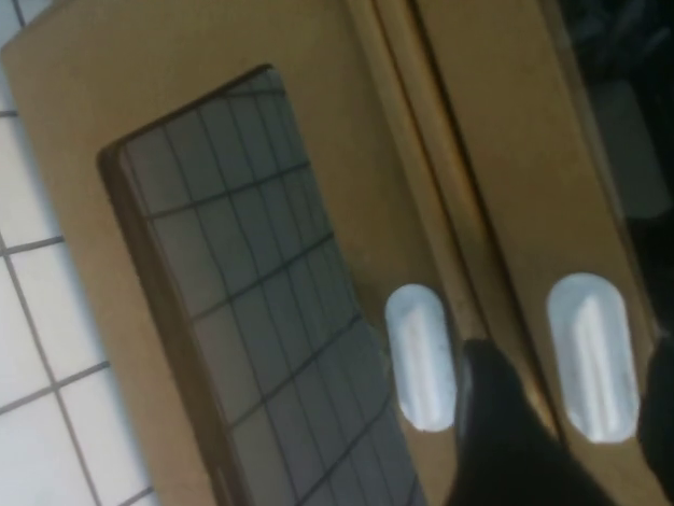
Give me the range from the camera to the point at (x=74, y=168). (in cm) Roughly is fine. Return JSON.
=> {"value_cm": 23}
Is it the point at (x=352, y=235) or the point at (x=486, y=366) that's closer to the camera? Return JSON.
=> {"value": "point at (x=486, y=366)"}
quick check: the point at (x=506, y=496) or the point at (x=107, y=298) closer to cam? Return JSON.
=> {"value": "point at (x=506, y=496)"}
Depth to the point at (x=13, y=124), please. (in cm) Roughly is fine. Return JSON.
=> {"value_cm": 25}
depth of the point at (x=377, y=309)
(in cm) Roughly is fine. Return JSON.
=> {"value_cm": 18}
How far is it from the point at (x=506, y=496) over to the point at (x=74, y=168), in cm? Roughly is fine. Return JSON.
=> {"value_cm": 21}
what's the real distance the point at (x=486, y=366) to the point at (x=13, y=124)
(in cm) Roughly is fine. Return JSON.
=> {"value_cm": 22}
